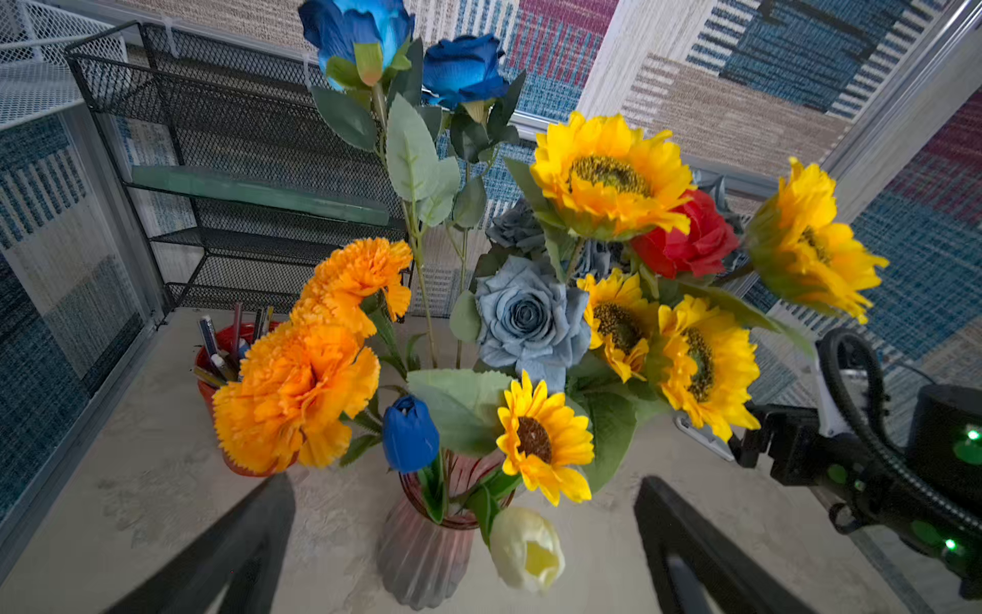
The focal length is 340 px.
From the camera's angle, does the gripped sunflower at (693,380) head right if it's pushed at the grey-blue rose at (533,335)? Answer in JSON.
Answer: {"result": "no"}
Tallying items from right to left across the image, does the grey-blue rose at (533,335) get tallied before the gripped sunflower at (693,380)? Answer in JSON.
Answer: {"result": "no"}
